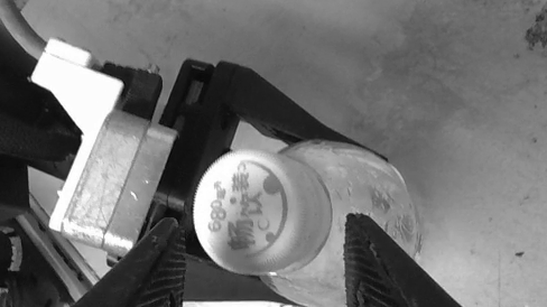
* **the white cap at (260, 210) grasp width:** 3.6 centimetres
